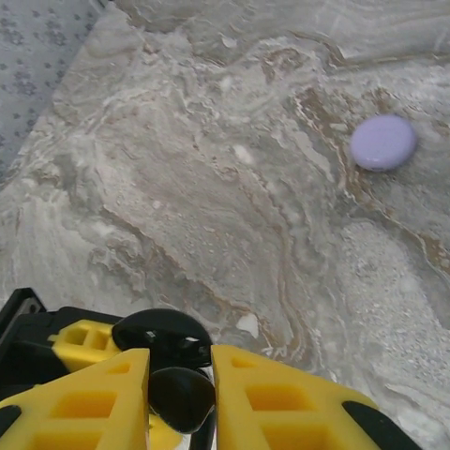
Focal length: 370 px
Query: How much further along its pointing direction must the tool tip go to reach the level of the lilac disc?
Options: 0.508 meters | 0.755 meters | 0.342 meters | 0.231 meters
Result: 0.231 meters
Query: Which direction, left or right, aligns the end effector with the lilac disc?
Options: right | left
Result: right
